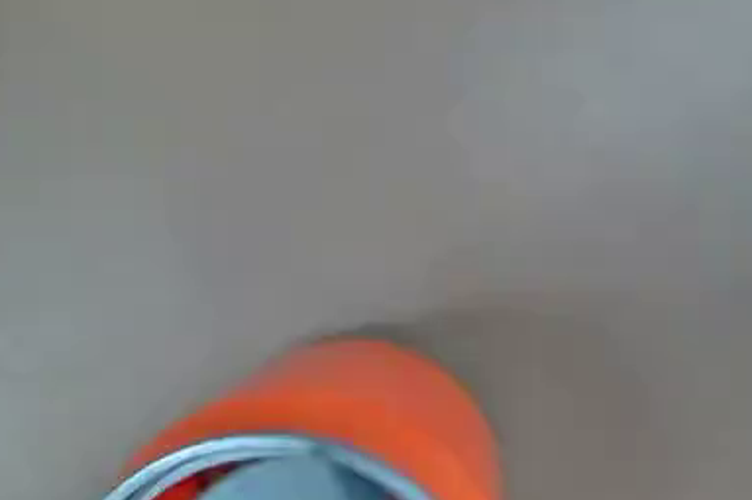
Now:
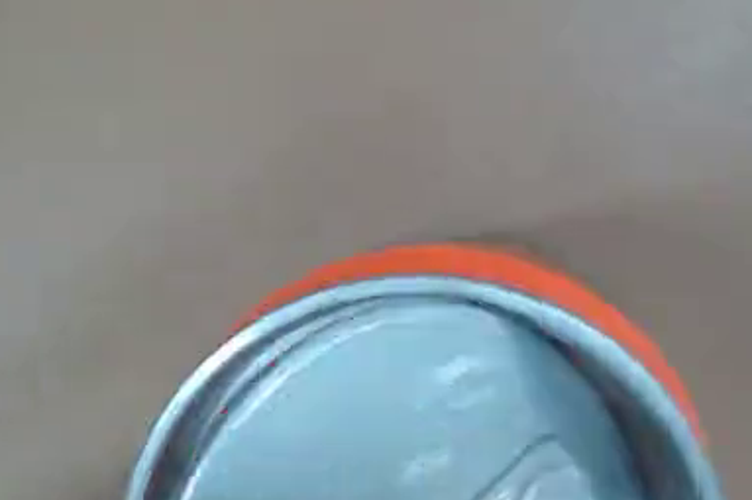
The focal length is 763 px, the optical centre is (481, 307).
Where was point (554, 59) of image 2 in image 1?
[420, 189]
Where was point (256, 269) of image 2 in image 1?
[170, 365]
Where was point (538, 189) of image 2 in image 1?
[409, 297]
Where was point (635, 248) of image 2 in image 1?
[490, 345]
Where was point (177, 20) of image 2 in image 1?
[98, 155]
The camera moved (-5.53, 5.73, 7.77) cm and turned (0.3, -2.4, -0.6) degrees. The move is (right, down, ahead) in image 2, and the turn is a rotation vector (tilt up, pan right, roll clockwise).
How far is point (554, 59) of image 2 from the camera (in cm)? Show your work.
In image 1: (420, 189)
Lens distortion: small
With the camera's turn undone = (420, 189) rotated by (-0.3, 2.4, 0.6) degrees = (453, 193)
Disparity in y = 193 - 59 = 134 px
Pixels from centre = 193 - 307 = -114 px
Depth = (focal length * move down - pixels from centre * move ahead) / disparity = (763 * 5.73 - (-114) * 7.77) / 134 = (4371.99 - (-885.78)) / 134 = 5257.77 / 134 = 39.2 cm
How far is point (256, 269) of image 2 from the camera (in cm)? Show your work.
In image 1: (170, 365)
Lens distortion: small
With the camera's turn undone = (170, 365) rotated by (-0.3, 2.4, 0.6) degrees = (206, 365)
Disparity in y = 365 - 269 = 96 px
Pixels from centre = 365 - 307 = 58 px
Depth = (focal length * move down - pixels from centre * move ahead) / disparity = (763 * 5.73 - 58 * 7.77) / 96 = (4371.99 - 450.66) / 96 = 3921.33 / 96 = 40.8 cm
